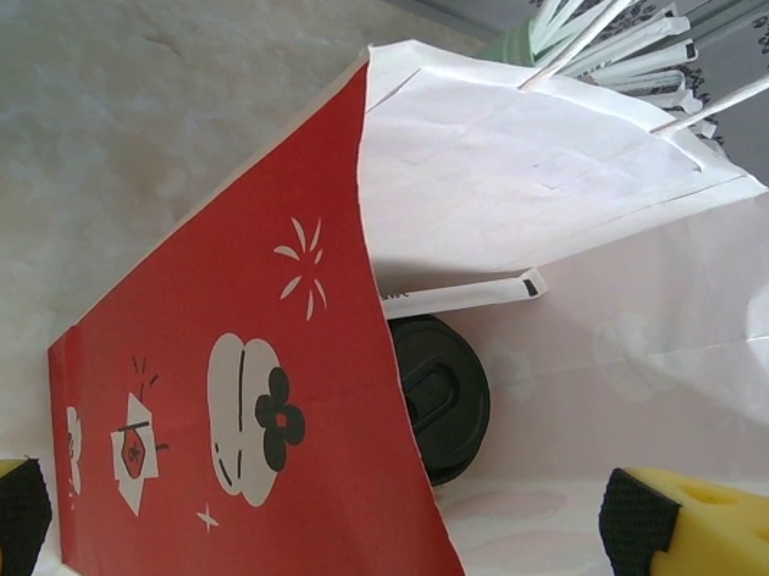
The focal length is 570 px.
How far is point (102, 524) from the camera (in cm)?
21.4
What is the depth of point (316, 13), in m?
0.484
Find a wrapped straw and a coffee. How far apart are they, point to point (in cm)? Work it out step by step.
Wrapped straw: pixel (460, 295), depth ≈ 29.0 cm
Coffee: pixel (441, 396), depth ≈ 28.0 cm
Offset across the image ≈ 5.1 cm
Depth offset = 29.0 − 28.0 = 1.0 cm
Total distance = √(offset across the image² + depth offset²) = √(5.1² + 1.0²) = 5.2 cm
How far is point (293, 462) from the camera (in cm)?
12.0
